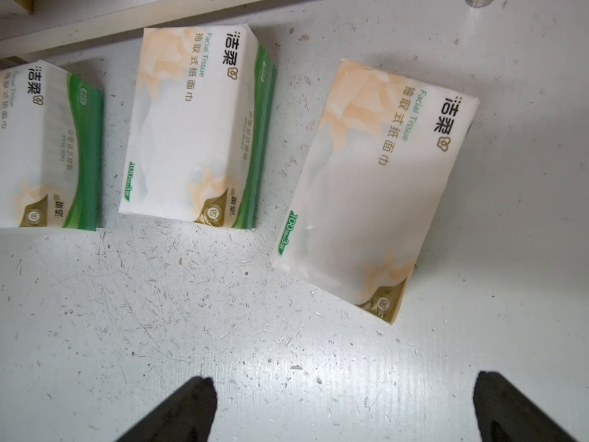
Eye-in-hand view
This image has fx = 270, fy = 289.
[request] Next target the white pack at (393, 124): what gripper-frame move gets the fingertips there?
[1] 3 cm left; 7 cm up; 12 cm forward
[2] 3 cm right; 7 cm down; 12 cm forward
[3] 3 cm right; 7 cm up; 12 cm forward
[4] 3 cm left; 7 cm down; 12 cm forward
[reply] 3
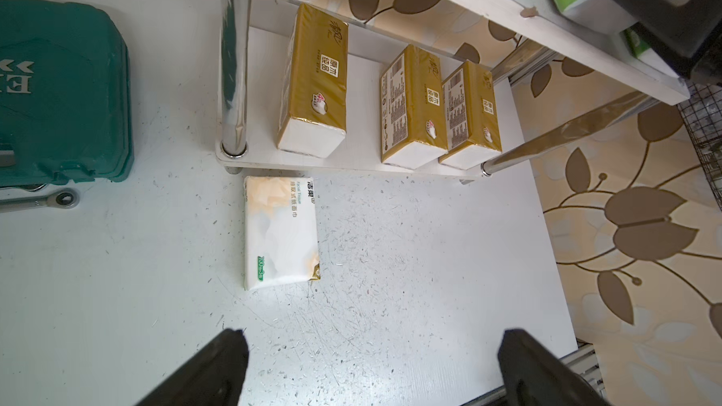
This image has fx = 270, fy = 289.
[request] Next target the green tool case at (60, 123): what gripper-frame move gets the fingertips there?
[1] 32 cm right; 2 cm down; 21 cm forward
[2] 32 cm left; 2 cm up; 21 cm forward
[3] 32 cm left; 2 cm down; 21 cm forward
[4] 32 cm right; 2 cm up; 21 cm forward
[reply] 2
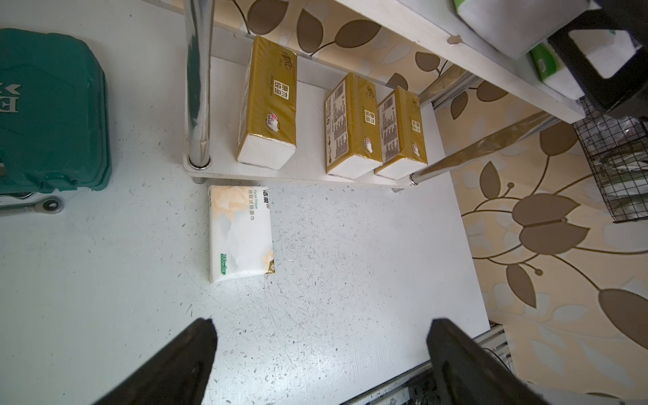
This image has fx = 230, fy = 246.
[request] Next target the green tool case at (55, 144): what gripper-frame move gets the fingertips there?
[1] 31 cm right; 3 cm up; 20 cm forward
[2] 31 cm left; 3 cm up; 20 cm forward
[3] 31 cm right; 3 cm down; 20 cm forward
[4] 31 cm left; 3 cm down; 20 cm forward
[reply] 2
